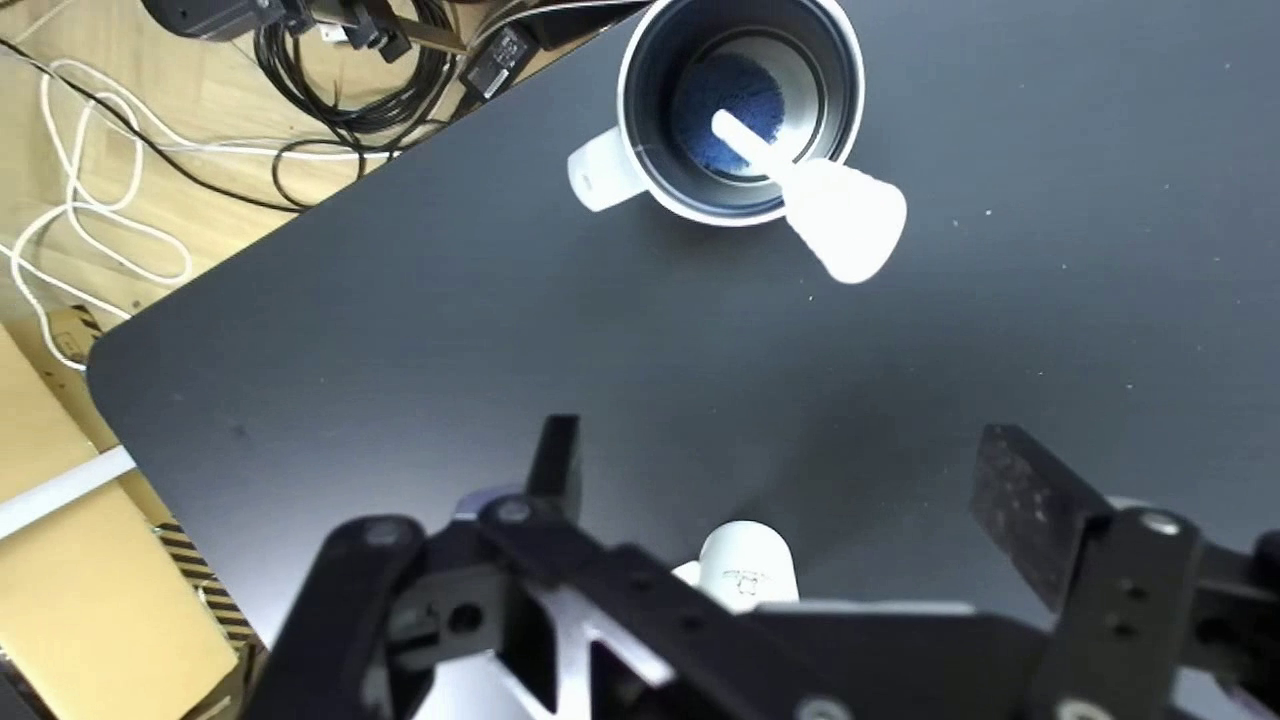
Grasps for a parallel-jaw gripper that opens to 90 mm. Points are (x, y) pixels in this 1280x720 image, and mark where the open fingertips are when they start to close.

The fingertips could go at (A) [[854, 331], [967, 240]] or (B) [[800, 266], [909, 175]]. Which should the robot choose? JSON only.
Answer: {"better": "B", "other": "misses"}

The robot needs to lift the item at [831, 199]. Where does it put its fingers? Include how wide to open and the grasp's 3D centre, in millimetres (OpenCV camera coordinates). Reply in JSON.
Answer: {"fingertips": [[788, 256], [901, 161]], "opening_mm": 62, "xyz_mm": [89, -69, 328]}

